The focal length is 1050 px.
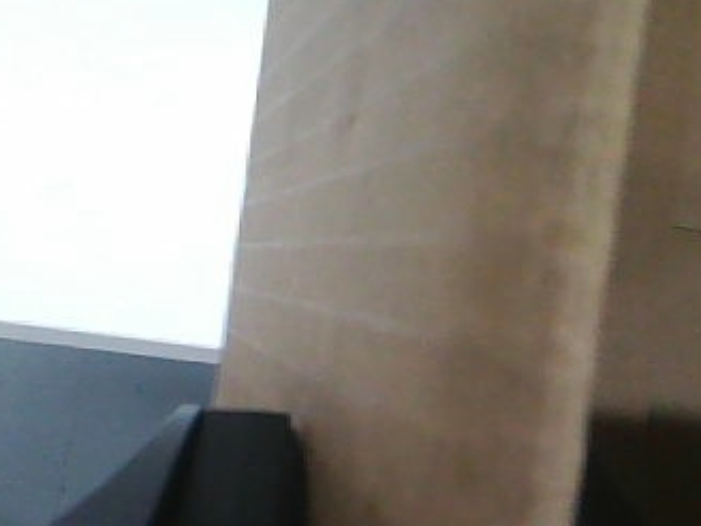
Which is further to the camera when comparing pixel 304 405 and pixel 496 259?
pixel 304 405

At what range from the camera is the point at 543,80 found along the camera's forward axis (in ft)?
0.233

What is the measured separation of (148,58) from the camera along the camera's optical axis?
0.540m

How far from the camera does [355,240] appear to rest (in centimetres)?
10.7

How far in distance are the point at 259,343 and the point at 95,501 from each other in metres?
0.062

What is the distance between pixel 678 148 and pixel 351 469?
291mm

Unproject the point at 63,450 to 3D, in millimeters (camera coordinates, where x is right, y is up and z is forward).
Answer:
(-311, -203, 1154)

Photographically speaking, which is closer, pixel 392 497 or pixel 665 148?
pixel 392 497

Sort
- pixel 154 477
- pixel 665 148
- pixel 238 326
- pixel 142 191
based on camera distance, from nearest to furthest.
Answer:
1. pixel 154 477
2. pixel 238 326
3. pixel 665 148
4. pixel 142 191

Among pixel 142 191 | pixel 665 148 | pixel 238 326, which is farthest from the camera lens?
pixel 142 191

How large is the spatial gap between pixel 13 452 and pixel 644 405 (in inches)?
36.36

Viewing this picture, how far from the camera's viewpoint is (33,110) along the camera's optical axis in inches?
19.95

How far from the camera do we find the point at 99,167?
0.501m

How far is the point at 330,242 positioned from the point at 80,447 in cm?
110.6

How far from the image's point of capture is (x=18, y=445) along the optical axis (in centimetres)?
114.0

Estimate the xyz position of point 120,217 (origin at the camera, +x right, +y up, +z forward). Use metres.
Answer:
(-0.104, 0.021, 0.480)

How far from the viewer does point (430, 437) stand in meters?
0.079

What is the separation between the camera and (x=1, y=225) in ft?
1.535

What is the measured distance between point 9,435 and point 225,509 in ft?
3.668

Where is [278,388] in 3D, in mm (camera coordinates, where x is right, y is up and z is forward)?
(-9, -16, 132)

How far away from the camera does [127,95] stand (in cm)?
52.8

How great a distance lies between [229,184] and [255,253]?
326mm

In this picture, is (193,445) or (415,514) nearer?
(415,514)
